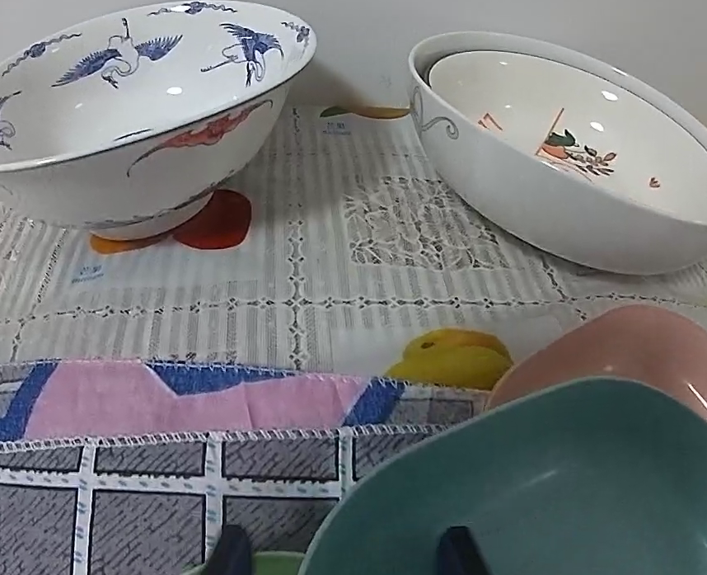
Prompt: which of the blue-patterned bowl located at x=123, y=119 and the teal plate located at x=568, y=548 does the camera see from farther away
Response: blue-patterned bowl

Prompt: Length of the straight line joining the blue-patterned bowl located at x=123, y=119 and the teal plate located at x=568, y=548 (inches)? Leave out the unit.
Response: 12.0

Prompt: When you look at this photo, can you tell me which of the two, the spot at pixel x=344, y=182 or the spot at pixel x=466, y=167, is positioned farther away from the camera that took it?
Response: spot at pixel x=344, y=182

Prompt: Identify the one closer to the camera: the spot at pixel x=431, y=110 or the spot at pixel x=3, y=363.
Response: spot at pixel x=3, y=363

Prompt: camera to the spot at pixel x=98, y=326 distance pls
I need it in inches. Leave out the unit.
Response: 7.7

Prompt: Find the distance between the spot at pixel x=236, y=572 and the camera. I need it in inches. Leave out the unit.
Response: 3.5

